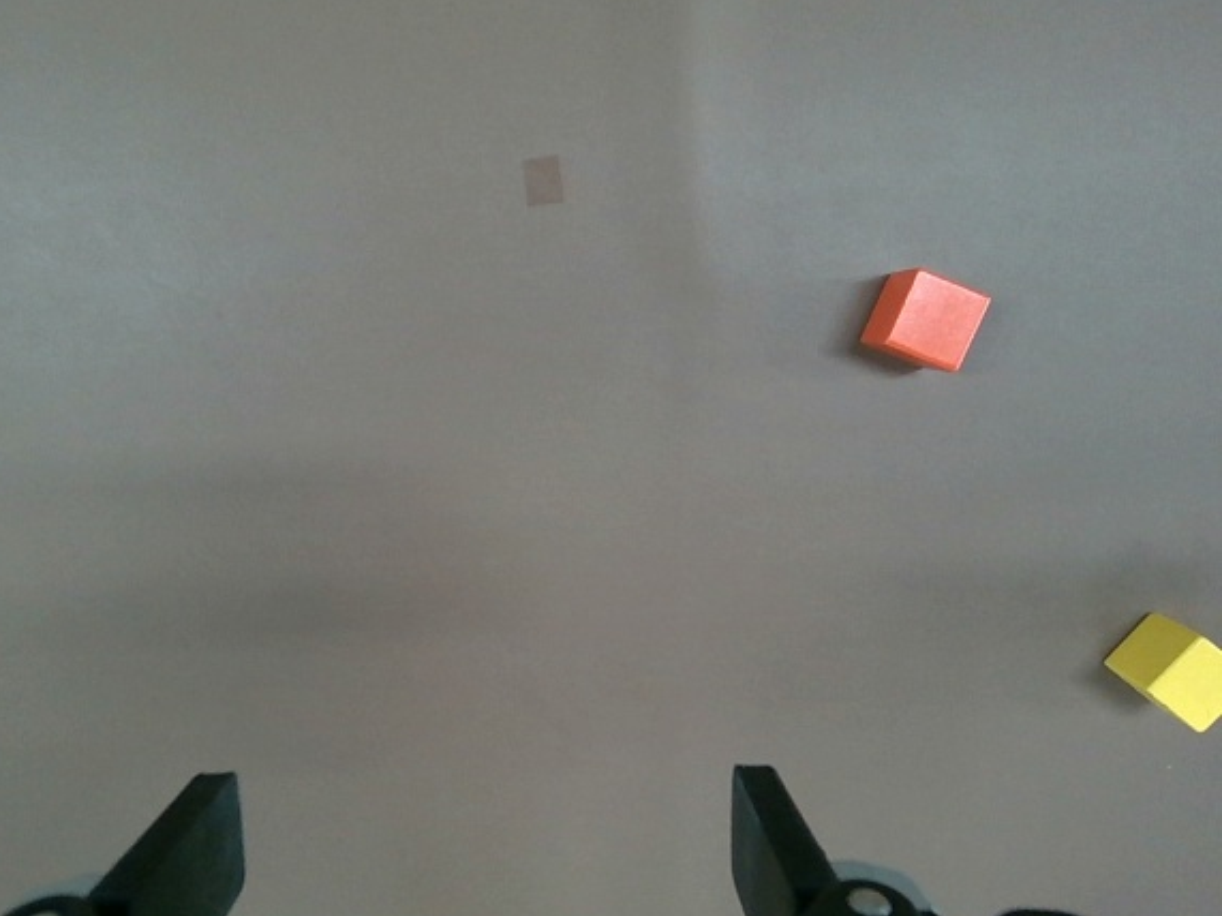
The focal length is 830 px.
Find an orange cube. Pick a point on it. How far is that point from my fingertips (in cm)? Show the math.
Where the fingertips would meet: at (491, 783), depth ≈ 16.4 cm
Orange cube: at (925, 319), depth ≈ 49.9 cm
Forward = object depth - fingertip depth = 49.9 - 16.4 = 33.5 cm
Right of the fingertips ≈ 24.1 cm
Down from the fingertips ≈ -15.3 cm
Distance = sqrt(forward^2 + right^2 + down^2) = sqrt(33.5^2 + 24.1^2 + (-15.3)^2) = 44.0 cm
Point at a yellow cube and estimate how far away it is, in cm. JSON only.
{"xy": [1167, 662], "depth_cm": 54.4}
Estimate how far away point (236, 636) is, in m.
0.601
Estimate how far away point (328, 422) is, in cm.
57.1
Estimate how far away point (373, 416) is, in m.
0.569
